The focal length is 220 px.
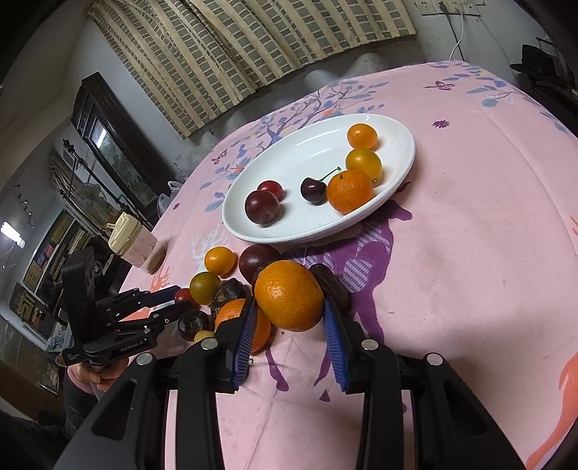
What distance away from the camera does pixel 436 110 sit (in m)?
0.241

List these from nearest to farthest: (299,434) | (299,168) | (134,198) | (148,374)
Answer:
(148,374)
(299,434)
(299,168)
(134,198)

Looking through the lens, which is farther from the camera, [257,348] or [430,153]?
[430,153]

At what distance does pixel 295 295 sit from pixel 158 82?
4.922ft

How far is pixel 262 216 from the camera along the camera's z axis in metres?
0.239

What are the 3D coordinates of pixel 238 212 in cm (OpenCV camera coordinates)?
(-6.9, -4.5, 28.7)

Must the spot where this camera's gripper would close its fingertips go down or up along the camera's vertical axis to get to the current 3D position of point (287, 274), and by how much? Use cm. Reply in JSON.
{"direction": "up", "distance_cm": 2.2}

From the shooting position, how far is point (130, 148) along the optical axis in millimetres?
1159

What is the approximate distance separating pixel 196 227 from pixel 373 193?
1.047 feet

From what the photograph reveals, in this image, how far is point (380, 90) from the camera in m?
0.382

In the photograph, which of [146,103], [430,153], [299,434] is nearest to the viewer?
[299,434]

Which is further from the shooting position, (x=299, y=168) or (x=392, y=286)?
(x=299, y=168)

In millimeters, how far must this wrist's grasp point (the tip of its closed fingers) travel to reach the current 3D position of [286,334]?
53

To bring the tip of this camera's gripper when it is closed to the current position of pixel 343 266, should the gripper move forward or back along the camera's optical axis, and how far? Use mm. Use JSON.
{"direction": "forward", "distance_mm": 51}

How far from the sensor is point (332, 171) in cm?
26.8

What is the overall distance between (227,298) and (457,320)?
190 millimetres

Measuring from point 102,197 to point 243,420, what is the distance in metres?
2.523

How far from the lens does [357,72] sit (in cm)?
76.2

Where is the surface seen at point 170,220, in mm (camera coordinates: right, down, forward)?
(-301, -64, 497)

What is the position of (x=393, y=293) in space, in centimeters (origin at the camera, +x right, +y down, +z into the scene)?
(7.3, 3.3, 14.2)

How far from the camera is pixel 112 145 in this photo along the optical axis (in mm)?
1141

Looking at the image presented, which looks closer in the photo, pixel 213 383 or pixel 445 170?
pixel 213 383

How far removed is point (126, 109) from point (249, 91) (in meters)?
1.142

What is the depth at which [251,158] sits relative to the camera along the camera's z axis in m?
0.455

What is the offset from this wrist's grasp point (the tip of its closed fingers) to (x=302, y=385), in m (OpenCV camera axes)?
(0.007, 0.061, 0.006)

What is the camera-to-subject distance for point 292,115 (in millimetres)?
511

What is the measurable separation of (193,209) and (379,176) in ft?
1.270
